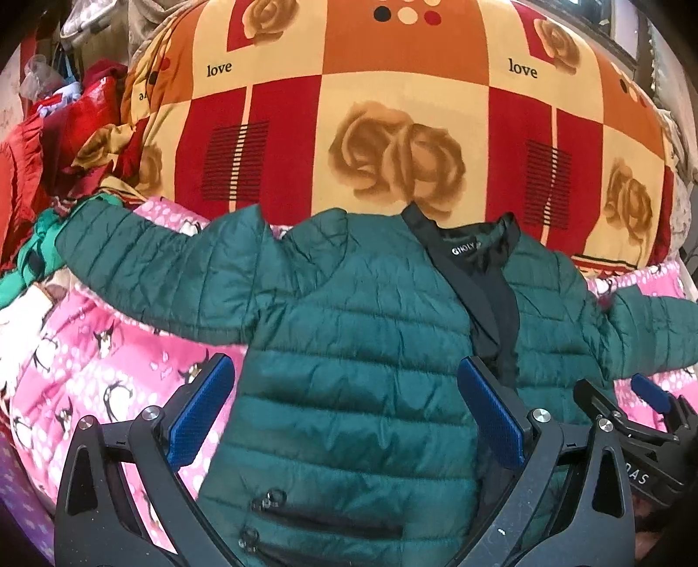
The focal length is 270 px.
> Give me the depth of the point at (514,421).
approximately 6.4 centimetres
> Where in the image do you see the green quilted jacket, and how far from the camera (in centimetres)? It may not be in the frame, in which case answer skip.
(350,340), 23.5 centimetres
